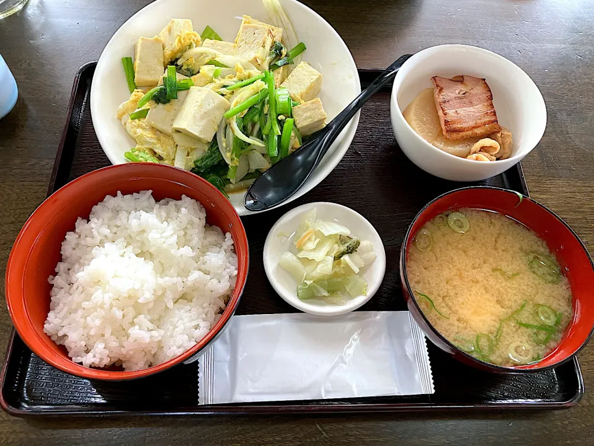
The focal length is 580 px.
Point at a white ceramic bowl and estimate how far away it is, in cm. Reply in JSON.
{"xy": [505, 101], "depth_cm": 44.5}
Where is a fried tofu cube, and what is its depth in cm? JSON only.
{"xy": [200, 113], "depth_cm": 41.1}
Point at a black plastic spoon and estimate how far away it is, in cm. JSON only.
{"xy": [309, 152], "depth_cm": 42.1}
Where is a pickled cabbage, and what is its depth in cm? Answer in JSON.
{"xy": [327, 261], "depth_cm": 38.7}
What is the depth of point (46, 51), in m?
0.50
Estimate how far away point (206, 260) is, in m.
0.37
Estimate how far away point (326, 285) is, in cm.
38.3
